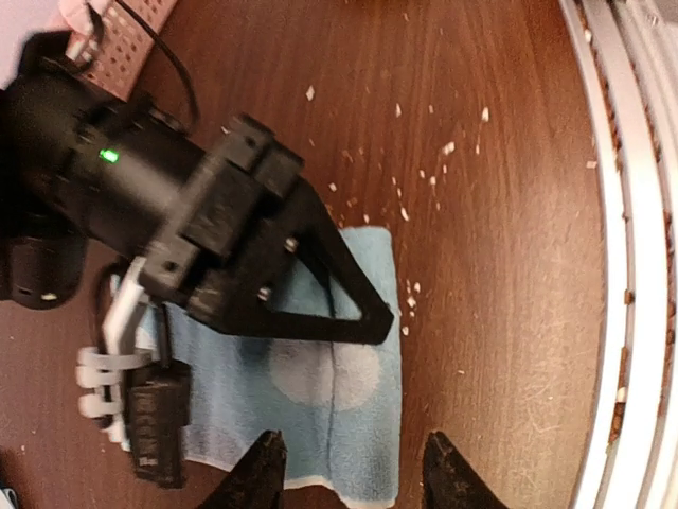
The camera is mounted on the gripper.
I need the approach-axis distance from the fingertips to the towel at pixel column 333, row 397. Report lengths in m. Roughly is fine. Approx. 0.07 metres.
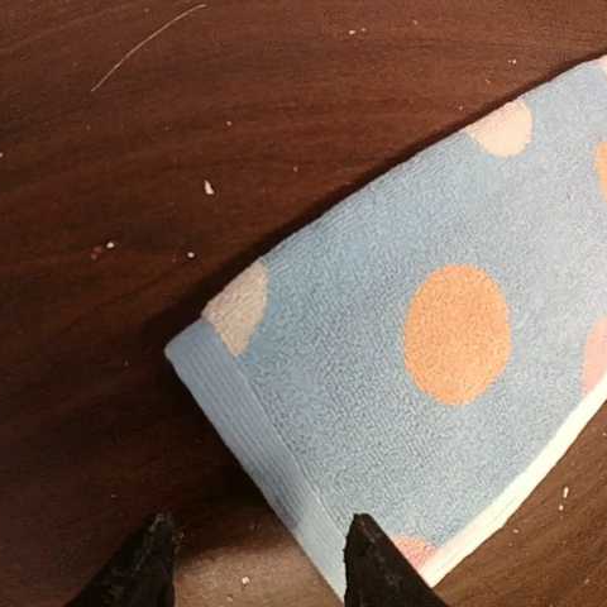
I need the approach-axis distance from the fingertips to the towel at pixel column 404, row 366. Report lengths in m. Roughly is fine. Approx. 0.05 metres.
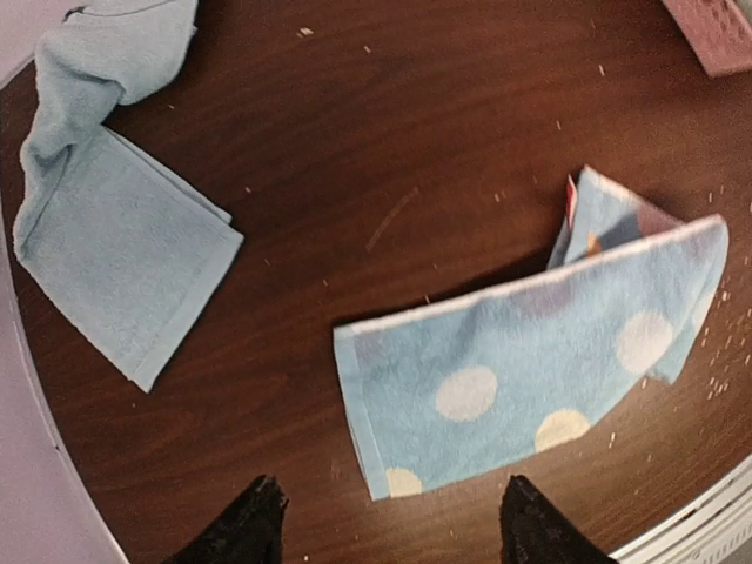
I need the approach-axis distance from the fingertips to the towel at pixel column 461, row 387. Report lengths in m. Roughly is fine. Approx. 0.15 metres.
